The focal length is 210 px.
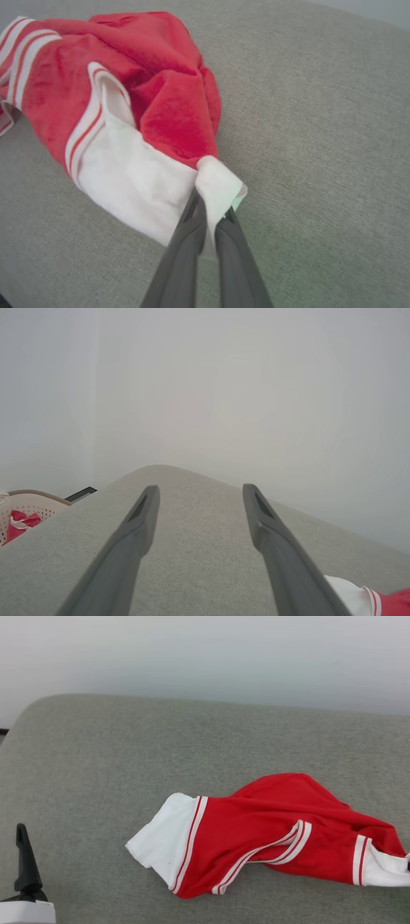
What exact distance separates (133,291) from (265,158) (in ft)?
0.477

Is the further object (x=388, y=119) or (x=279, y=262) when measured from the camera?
(x=388, y=119)

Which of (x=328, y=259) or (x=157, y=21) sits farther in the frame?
(x=157, y=21)

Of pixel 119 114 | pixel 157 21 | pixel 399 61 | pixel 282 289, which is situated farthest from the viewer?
pixel 399 61

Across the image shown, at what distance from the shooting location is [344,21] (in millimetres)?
255

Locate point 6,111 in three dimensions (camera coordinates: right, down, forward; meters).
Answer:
(-0.211, -0.045, 0.220)

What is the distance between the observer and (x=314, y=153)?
0.583 ft

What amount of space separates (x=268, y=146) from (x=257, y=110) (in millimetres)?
38

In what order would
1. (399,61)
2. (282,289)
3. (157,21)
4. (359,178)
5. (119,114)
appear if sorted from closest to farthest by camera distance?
(119,114) < (282,289) < (359,178) < (157,21) < (399,61)

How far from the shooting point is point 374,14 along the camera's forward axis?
0.947ft

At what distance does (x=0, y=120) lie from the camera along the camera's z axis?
0.733ft

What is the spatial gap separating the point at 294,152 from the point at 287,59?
108 millimetres

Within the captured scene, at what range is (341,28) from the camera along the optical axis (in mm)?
248

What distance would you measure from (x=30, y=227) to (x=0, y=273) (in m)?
0.046

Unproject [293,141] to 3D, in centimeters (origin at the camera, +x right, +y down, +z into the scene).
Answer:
(7.7, -1.1, 18.3)

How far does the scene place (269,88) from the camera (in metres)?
0.208

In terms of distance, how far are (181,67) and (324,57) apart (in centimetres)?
17.0

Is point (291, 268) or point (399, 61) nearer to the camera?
point (291, 268)

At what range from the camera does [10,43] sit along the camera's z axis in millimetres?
227

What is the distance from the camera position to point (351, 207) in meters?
0.160

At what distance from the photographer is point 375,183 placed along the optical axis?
0.541 ft

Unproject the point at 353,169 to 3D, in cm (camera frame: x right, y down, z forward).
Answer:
(12.0, 1.3, 17.0)

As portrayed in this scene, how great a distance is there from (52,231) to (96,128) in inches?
4.93
